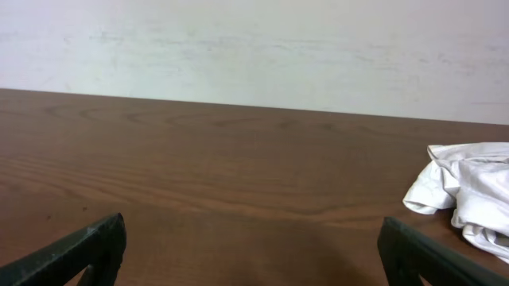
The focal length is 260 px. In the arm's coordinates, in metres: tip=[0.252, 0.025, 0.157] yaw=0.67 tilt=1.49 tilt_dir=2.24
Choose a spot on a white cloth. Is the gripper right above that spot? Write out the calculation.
White cloth: at (464, 179)
Where the gripper would land: below the image
Error right in the image ≈ 0.264 m
Error up in the image ≈ 0.196 m
Image right, in the arm's axes = (cos(yaw), sin(yaw)) = (cos(0.67), sin(0.67)) = (0.784, 0.621)
Image up, in the arm's axes = (-sin(yaw), cos(yaw)) = (-0.621, 0.784)
Move = error right × image right + error up × image up = 0.264 × (0.784, 0.621) + 0.196 × (-0.621, 0.784) = (0.085, 0.318) m
Target = tip + move = (0.252, 0.025) + (0.085, 0.318) = (0.337, 0.343) m
Distance to move = √(0.085² + 0.318²) = 0.329 m
Lined up (within 0.02 m)? 0.329 ≥ 0.02, so no
